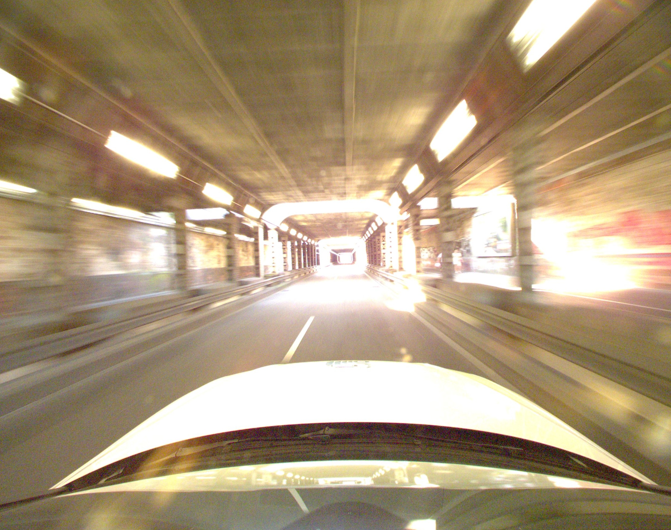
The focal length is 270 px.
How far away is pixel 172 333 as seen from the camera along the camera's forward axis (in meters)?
6.07

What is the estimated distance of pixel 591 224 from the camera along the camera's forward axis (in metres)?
9.56

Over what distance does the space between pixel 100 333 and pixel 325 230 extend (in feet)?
82.1

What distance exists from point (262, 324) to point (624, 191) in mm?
11897

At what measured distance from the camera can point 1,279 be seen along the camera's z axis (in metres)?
8.88

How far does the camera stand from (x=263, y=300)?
37.6 ft

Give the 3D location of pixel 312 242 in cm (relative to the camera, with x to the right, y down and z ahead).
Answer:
(-312, -306, 3719)

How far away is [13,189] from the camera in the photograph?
884cm

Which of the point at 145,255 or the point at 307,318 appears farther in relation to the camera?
the point at 145,255

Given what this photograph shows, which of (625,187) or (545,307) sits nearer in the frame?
(545,307)

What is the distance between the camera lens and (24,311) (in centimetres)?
936

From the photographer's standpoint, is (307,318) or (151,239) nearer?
(307,318)

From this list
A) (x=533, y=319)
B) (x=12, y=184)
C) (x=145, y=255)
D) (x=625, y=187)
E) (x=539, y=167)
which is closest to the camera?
(x=533, y=319)

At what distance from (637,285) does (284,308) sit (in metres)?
11.1

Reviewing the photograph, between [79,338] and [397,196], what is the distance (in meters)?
11.1

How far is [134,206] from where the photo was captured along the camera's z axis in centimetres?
1320

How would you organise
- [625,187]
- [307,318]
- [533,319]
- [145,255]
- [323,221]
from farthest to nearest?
1. [323,221]
2. [145,255]
3. [625,187]
4. [307,318]
5. [533,319]

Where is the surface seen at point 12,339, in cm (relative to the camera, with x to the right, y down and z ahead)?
(-419, 96, 364)

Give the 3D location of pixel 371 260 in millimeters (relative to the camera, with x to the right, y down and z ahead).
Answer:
(4150, -527, 30967)

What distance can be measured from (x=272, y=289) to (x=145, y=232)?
7.83 metres

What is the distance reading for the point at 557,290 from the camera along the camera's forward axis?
8.20 m

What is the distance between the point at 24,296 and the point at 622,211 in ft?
65.4

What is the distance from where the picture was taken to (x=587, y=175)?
944cm
